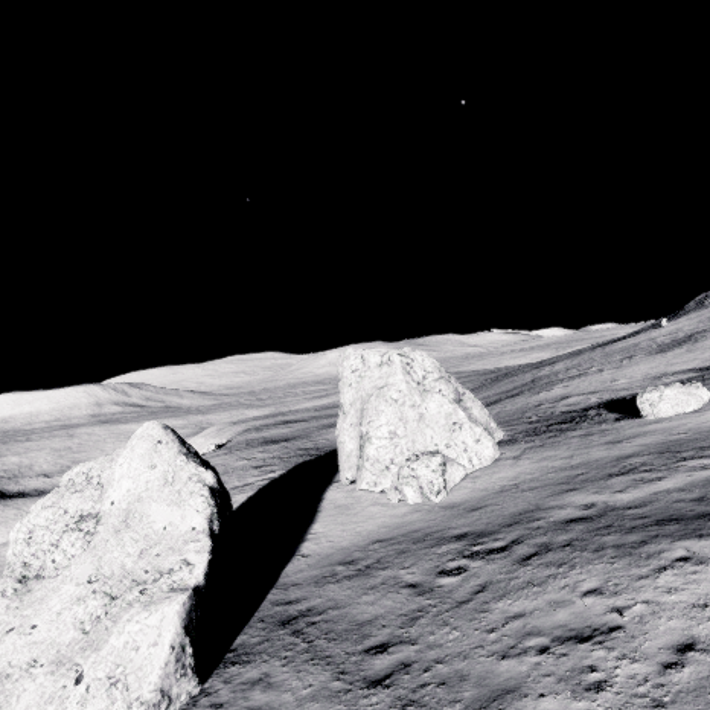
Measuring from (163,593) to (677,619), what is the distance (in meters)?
9.70

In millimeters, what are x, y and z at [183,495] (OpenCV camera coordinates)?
(-4473, 3727, 13107)

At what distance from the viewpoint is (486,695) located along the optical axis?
725cm

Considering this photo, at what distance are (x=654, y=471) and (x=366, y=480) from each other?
32.1 ft

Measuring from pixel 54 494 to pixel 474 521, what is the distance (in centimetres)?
1171

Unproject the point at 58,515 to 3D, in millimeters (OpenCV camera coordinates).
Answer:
(-7606, 4166, 13016)

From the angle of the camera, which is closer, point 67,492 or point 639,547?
point 639,547

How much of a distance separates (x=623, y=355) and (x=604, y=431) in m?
26.1

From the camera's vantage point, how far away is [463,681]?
25.4 ft

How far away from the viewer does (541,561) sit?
33.9 ft

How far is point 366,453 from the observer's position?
726 inches

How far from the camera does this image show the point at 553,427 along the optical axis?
22.9 m

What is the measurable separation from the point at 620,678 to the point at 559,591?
237 cm

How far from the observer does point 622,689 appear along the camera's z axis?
644 cm

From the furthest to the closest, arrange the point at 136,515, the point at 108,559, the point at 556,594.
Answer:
the point at 136,515 → the point at 108,559 → the point at 556,594

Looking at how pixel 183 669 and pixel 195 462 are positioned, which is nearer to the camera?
pixel 183 669

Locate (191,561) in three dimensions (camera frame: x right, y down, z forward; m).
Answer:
(-3.78, 4.82, 11.63)

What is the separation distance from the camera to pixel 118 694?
30.1 ft

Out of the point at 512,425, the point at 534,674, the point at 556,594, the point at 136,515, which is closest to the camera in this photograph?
the point at 534,674

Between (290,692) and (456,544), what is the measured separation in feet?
18.0

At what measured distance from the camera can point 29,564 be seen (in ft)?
40.8

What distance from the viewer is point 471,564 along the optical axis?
1153 cm
